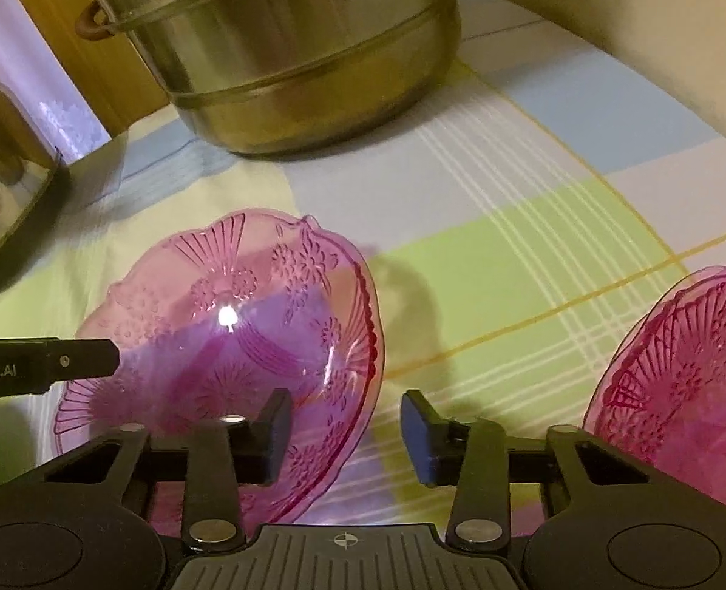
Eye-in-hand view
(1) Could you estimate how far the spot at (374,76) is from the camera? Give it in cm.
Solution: That's 27.0 centimeters.
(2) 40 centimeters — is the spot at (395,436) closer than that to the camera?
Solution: Yes.
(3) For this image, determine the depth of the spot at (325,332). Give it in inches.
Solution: Roughly 8.2 inches from the viewpoint.
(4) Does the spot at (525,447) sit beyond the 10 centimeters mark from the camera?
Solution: No.
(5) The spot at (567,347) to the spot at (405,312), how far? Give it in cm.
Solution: They're about 8.0 centimeters apart.
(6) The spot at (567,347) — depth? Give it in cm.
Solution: Looks like 18.9 centimeters.
